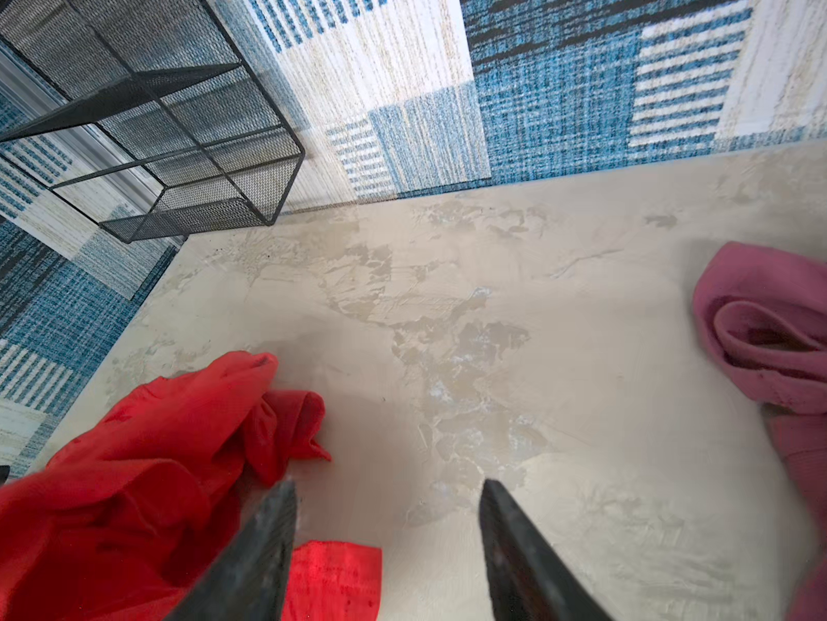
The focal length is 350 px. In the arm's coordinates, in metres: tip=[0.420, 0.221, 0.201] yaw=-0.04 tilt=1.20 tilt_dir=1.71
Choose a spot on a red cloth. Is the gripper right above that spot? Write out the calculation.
Red cloth: pixel (204, 419)
Going straight down, the gripper lands at: (496, 569)
Offset right in the picture ≈ -0.180 m
Offset up in the picture ≈ 0.085 m
Picture right, in the arm's axes = (cos(yaw), sin(yaw)) = (cos(-0.04), sin(-0.04)) = (0.999, -0.040)
Picture up, in the arm's axes = (-sin(yaw), cos(yaw)) = (0.040, 0.999)
Move = offset right × picture right + offset up × picture up = -0.180 × (0.999, -0.040) + 0.085 × (0.040, 0.999) = (-0.176, 0.092) m
New position = tip + move = (0.420, 0.221) + (-0.176, 0.092) = (0.244, 0.313) m
Length of the move = √((-0.176)² + 0.092²) = 0.199 m
Lined up (within 0.02 m)? 0.199 ≥ 0.02, so no
